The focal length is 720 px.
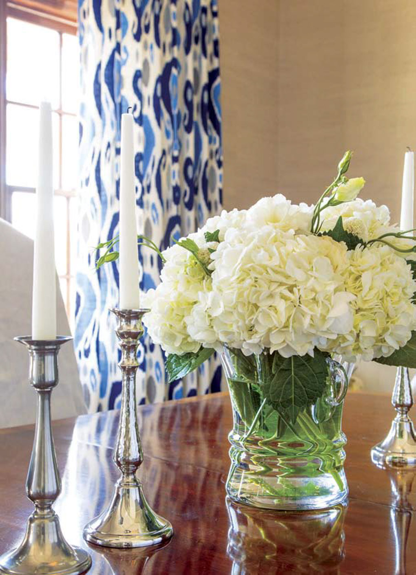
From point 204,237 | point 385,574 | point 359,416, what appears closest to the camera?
point 385,574

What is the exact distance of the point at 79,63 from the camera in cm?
327

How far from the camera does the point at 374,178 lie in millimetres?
4035

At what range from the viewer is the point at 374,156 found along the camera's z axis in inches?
159

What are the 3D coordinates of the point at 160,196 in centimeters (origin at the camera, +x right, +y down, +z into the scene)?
(-23, -43, 341)

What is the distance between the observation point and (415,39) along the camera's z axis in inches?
151

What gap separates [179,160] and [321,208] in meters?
2.78

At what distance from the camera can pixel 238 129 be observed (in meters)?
4.15

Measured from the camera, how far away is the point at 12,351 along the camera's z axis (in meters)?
1.51

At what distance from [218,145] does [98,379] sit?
1387 millimetres

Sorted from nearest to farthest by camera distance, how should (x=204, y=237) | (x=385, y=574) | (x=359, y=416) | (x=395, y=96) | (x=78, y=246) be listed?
(x=385, y=574) < (x=204, y=237) < (x=359, y=416) < (x=78, y=246) < (x=395, y=96)

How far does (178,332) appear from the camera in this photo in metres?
0.85

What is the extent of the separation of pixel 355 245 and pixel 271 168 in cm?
368

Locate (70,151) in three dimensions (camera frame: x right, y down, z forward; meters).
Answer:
(-0.69, -0.68, 3.59)

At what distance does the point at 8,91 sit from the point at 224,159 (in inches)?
50.2

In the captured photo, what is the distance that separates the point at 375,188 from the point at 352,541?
3.48m

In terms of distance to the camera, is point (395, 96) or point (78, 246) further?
point (395, 96)

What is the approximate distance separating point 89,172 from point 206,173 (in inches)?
28.4

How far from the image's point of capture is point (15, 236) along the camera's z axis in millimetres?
1609

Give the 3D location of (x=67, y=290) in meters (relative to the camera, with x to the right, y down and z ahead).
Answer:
(-0.70, 0.01, 3.58)

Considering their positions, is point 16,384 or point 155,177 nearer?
point 16,384

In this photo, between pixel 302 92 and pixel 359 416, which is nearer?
pixel 359 416

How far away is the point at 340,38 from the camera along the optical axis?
4.26m
